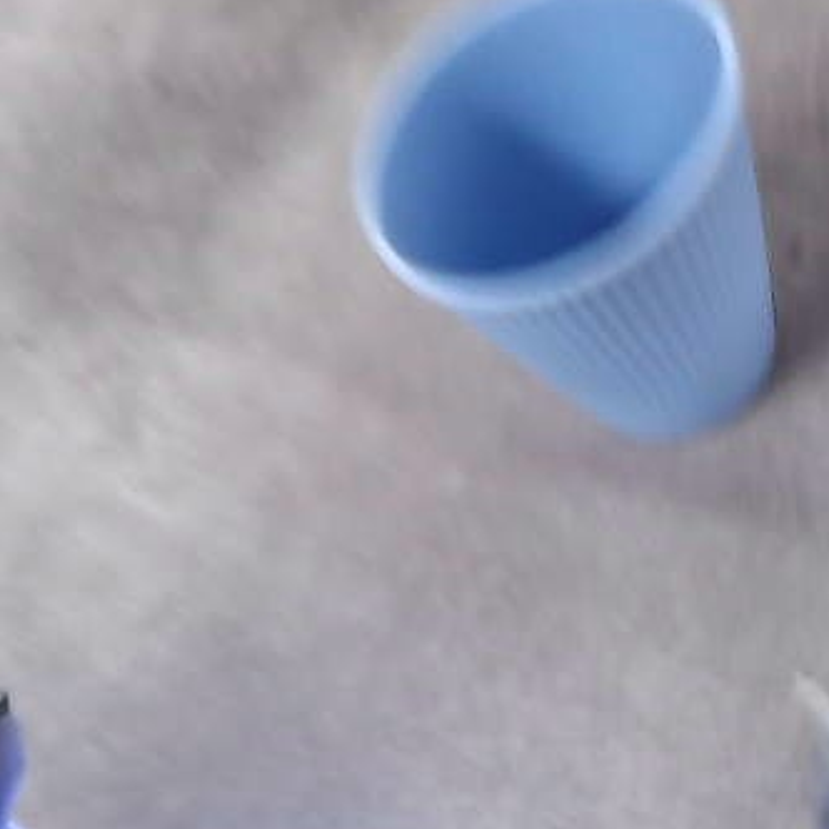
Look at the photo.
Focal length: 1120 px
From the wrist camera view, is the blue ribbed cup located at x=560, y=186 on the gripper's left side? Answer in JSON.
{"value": false}
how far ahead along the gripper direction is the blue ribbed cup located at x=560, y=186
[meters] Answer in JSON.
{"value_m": 0.188}
